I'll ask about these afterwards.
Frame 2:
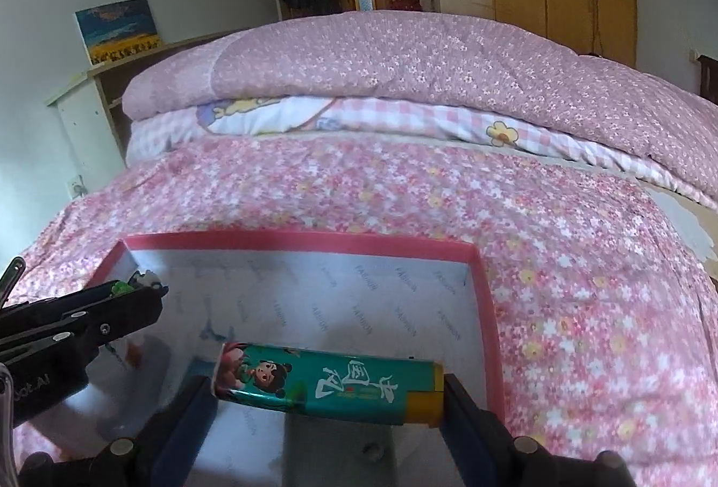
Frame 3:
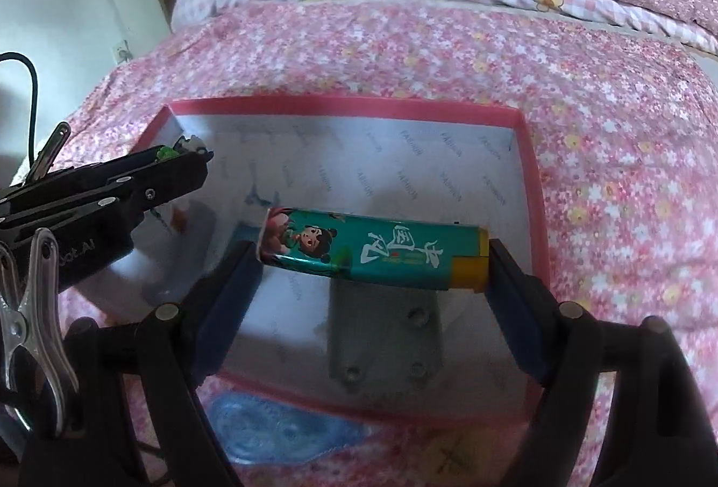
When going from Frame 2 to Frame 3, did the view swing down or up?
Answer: down
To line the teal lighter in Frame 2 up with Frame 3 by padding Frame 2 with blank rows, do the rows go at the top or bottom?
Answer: bottom
